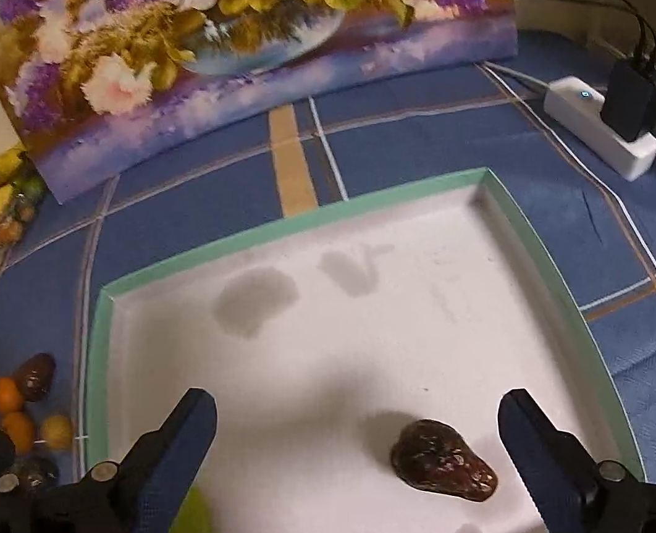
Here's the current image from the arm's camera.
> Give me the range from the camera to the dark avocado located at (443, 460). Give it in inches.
5.8in
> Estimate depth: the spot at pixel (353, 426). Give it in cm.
19.3cm
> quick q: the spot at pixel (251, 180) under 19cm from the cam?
no
